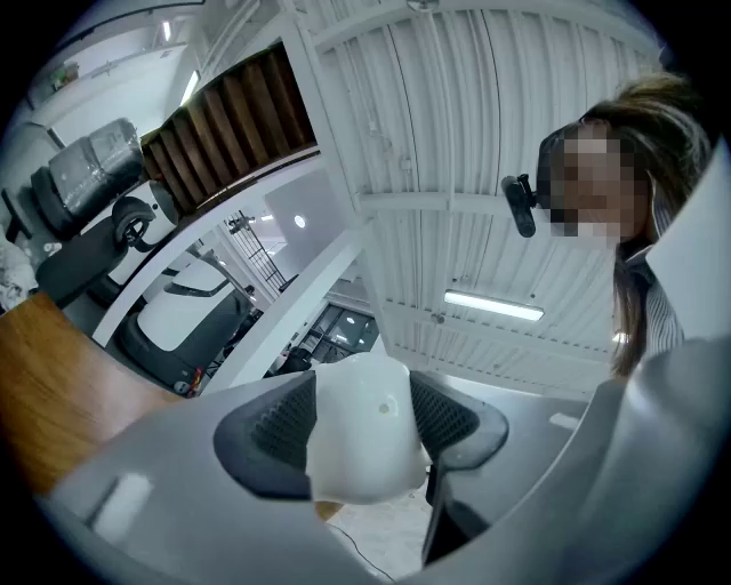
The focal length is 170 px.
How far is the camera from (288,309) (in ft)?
4.282

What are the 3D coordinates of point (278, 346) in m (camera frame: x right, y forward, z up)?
(-0.671, 1.243, -0.439)

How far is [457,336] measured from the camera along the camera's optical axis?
304.0 centimetres

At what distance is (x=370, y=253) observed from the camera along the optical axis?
228.6 cm

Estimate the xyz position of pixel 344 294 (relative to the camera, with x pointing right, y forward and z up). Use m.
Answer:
(-0.925, 8.175, -0.157)

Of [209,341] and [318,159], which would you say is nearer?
[209,341]

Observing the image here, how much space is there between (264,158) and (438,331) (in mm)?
3893

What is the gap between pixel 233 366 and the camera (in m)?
1.018

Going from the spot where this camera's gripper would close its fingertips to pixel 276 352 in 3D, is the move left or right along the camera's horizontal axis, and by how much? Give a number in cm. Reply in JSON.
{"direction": "left", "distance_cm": 69.0}

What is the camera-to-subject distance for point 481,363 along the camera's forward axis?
133.07 inches

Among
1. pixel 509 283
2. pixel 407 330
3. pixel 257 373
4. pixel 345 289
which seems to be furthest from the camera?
pixel 345 289

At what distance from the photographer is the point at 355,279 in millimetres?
7621

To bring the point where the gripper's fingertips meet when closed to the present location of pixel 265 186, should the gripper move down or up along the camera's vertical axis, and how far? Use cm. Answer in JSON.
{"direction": "up", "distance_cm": 86.9}

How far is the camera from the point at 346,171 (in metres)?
1.507

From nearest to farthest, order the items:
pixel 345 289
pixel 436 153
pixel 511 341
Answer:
pixel 436 153
pixel 511 341
pixel 345 289

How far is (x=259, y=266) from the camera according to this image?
21.623ft

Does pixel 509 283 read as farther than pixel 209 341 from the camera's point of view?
Yes

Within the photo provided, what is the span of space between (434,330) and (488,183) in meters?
2.686

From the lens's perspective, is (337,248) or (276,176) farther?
(337,248)

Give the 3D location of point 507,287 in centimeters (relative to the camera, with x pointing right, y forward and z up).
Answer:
(182.4, 182.7, 4.5)

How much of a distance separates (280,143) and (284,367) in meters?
3.055

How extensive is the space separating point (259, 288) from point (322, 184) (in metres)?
4.735

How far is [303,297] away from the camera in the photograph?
1.404 m

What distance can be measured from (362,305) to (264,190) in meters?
6.842

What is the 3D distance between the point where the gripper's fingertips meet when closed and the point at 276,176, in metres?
1.610

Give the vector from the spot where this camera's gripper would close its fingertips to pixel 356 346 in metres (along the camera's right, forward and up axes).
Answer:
(-0.295, 6.914, -2.284)

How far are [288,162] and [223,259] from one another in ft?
16.988
